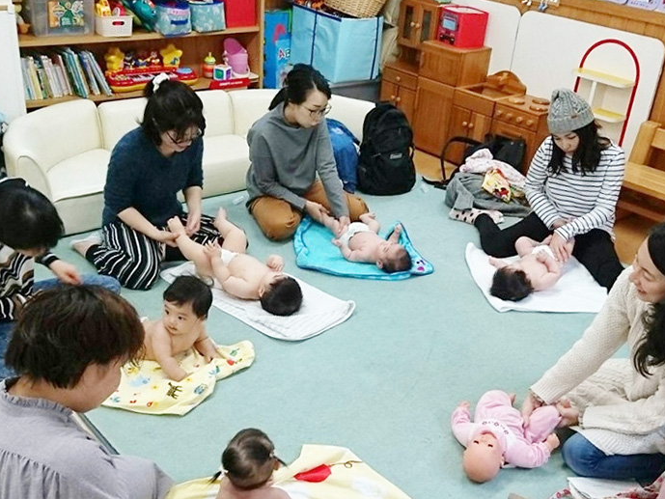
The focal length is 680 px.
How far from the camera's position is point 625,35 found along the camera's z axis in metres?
3.94

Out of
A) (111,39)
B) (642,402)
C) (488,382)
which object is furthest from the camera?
(111,39)

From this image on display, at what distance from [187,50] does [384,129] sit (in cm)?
146

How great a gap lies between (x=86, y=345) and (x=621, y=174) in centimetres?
264

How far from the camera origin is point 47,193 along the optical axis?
9.68 feet

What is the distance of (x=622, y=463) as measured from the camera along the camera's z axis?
6.34ft

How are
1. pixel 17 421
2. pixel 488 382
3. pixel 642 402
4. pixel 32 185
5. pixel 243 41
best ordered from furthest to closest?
pixel 243 41, pixel 32 185, pixel 488 382, pixel 642 402, pixel 17 421

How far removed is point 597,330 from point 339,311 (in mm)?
1038

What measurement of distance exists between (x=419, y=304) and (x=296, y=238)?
0.72m

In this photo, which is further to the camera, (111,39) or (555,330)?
(111,39)

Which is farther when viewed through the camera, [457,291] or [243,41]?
[243,41]

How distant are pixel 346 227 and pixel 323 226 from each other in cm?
17

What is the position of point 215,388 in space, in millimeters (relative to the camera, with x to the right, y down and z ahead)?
(-388, 462, 2273)

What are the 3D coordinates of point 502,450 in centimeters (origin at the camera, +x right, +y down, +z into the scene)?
(50, 60, 201)

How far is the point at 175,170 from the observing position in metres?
2.81

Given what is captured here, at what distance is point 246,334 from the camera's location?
2565 millimetres

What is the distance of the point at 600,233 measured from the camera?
316cm

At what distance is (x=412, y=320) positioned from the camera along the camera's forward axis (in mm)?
2764

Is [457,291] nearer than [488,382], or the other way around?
[488,382]

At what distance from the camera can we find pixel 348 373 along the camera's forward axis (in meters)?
2.41

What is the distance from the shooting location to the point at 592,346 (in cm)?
206

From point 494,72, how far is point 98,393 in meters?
4.11

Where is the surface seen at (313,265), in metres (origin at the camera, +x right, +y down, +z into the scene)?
(-0.09, 0.07, 3.07)
